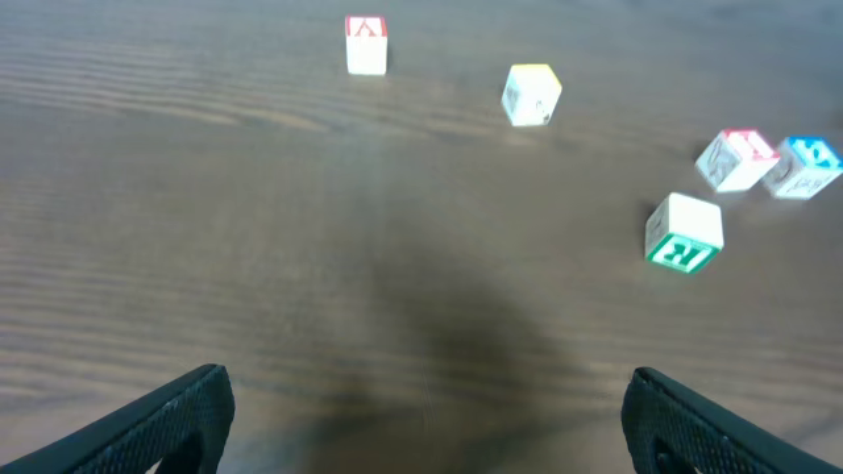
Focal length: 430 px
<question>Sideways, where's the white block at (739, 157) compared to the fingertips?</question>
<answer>208 millimetres to the right, approximately.</answer>
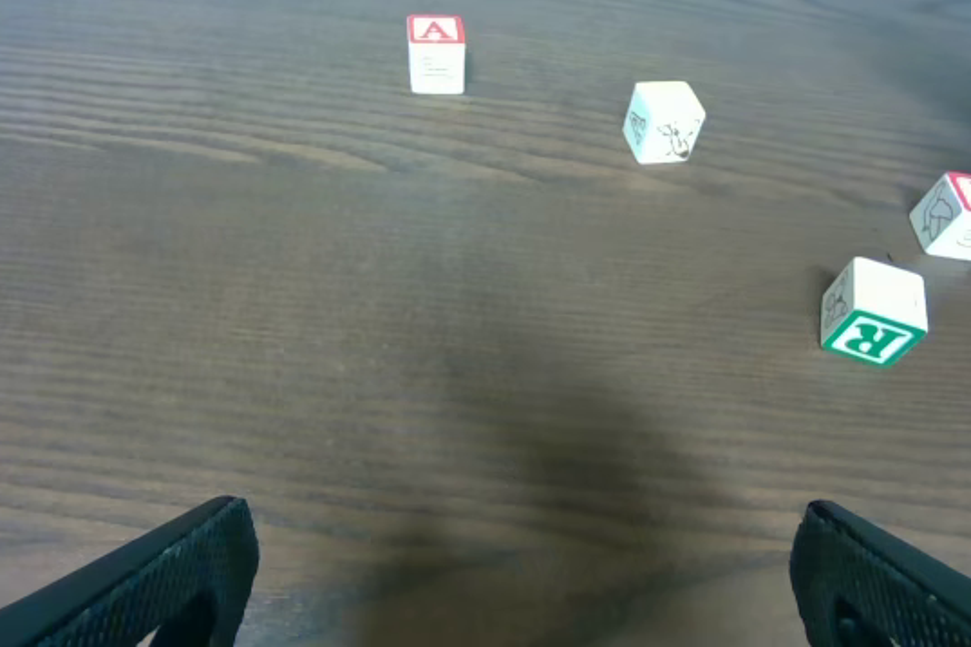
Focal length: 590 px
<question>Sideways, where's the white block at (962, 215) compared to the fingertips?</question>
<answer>213 millimetres to the right, approximately.</answer>
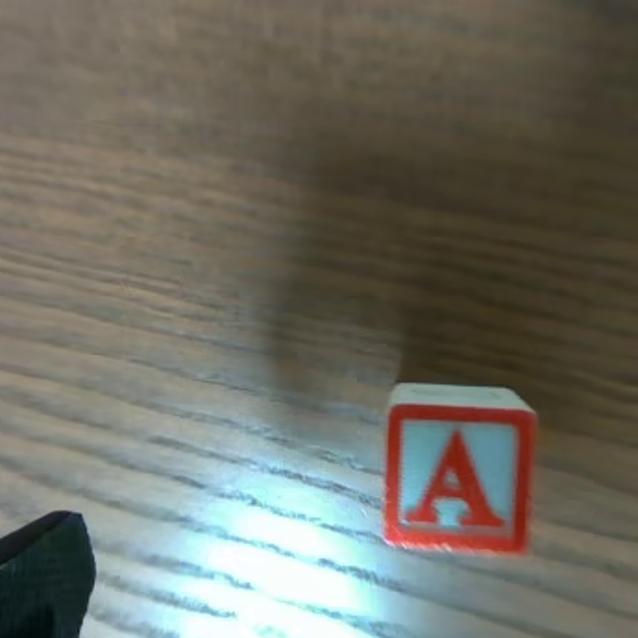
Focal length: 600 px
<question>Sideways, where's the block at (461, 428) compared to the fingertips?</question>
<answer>21 millimetres to the right, approximately.</answer>
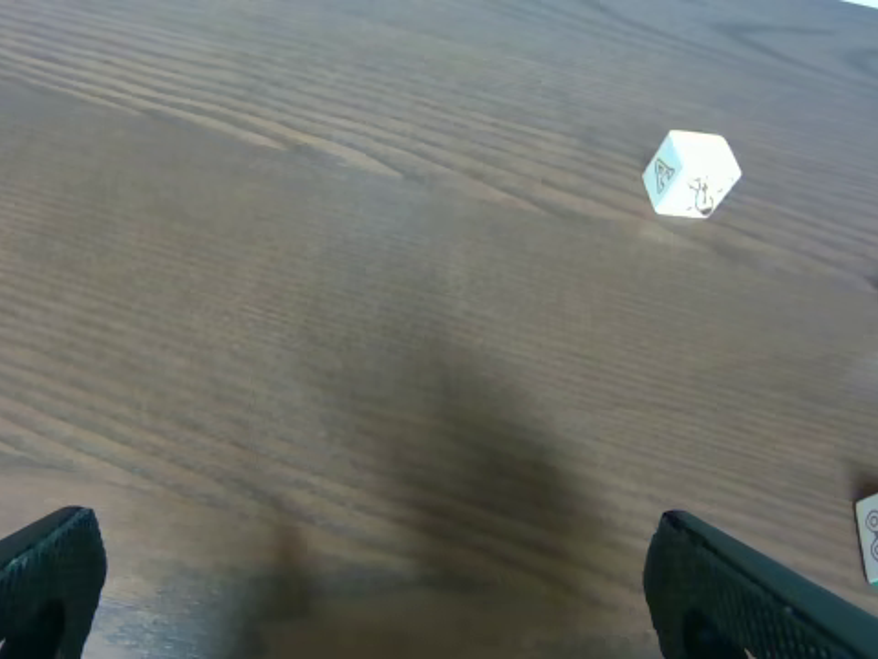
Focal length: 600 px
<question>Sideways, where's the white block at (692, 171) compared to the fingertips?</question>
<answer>156 millimetres to the right, approximately.</answer>
